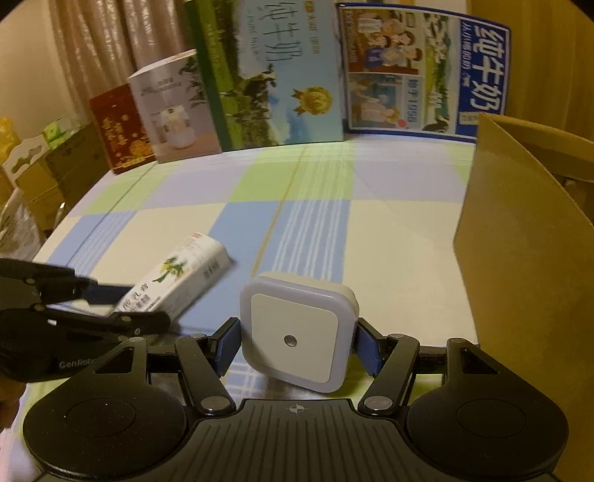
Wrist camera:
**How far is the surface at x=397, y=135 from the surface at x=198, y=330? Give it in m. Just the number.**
0.409

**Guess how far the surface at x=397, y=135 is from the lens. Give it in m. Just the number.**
0.407

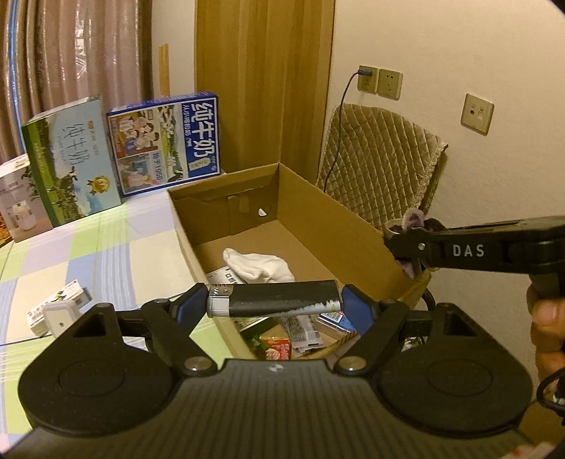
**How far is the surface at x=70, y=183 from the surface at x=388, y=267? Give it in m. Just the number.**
0.656

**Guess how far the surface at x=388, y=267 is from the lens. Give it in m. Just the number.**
0.317

